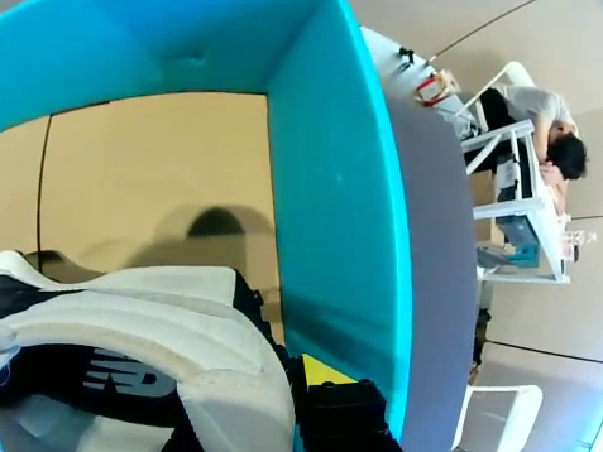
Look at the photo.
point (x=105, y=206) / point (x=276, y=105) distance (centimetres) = 16
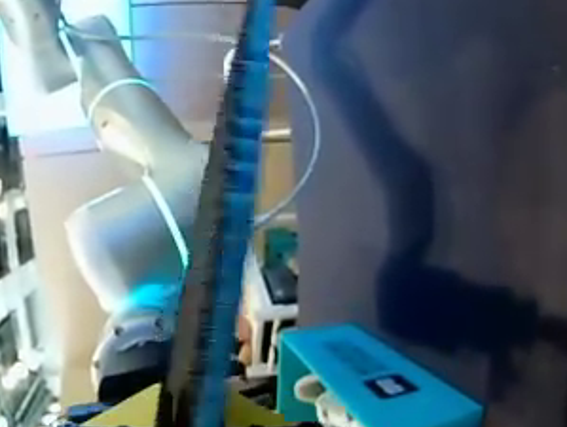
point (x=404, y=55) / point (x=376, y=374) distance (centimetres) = 42
